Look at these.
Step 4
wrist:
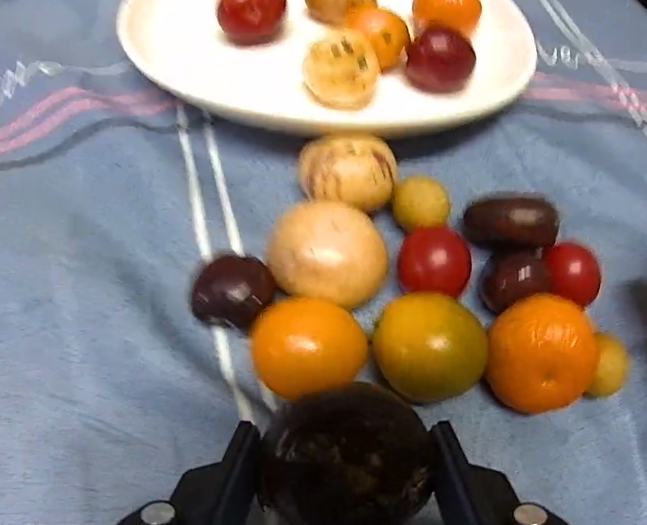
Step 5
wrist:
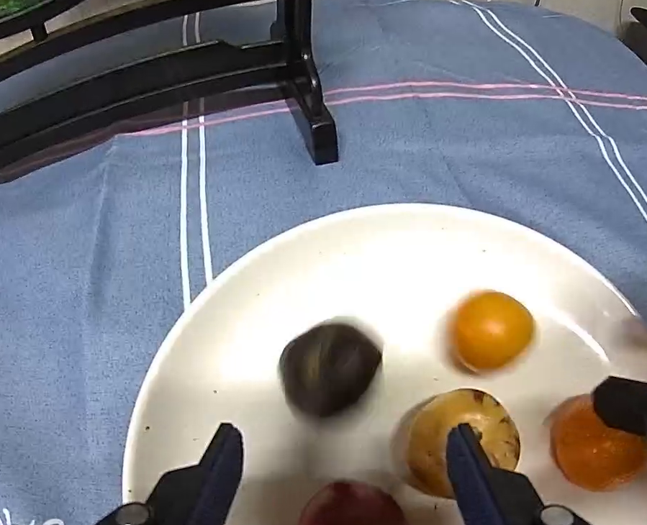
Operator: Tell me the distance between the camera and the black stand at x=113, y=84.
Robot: Looking through the camera, the black stand at x=113, y=84 is about 272 millimetres away.
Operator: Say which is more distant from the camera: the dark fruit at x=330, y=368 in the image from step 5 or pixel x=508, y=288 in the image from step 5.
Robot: For the dark fruit at x=330, y=368 in the image from step 5 versus pixel x=508, y=288 in the image from step 5, the deeper object is pixel x=508, y=288 in the image from step 5.
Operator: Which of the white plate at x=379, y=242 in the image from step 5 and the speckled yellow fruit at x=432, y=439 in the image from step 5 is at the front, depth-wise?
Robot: Of the speckled yellow fruit at x=432, y=439 in the image from step 5 and the white plate at x=379, y=242 in the image from step 5, the one nearer the lens is the speckled yellow fruit.
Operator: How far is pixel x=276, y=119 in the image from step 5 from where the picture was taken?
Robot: The distance from the camera to pixel x=276, y=119 in the image from step 5 comes out to 320 millimetres.
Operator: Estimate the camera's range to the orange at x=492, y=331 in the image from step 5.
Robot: Measured from the camera, the orange at x=492, y=331 in the image from step 5 is 176 millimetres away.
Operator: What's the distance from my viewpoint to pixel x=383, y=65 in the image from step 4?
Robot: The distance from the camera to pixel x=383, y=65 in the image from step 4 comes out to 222 millimetres.
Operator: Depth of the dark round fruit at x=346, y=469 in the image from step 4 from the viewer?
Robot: From the look of it, the dark round fruit at x=346, y=469 in the image from step 4 is 92 millimetres from the camera.
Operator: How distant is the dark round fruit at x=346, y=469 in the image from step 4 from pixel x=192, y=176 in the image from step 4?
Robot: Measured point to point, pixel x=192, y=176 in the image from step 4 and the dark round fruit at x=346, y=469 in the image from step 4 are 151 millimetres apart.
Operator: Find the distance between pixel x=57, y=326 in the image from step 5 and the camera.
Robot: Pixel x=57, y=326 in the image from step 5 has a depth from the camera of 213 millimetres.
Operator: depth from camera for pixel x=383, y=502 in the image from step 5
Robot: In camera coordinates, pixel x=383, y=502 in the image from step 5 has a depth of 133 millimetres.
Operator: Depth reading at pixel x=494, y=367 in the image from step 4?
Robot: In camera coordinates, pixel x=494, y=367 in the image from step 4 has a depth of 146 millimetres.
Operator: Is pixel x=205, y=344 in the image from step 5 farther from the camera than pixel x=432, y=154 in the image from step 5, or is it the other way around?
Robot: For pixel x=205, y=344 in the image from step 5 versus pixel x=432, y=154 in the image from step 5, the deeper object is pixel x=432, y=154 in the image from step 5.
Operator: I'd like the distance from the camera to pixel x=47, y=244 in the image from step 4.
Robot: Pixel x=47, y=244 in the image from step 4 lies at roughly 174 millimetres from the camera.
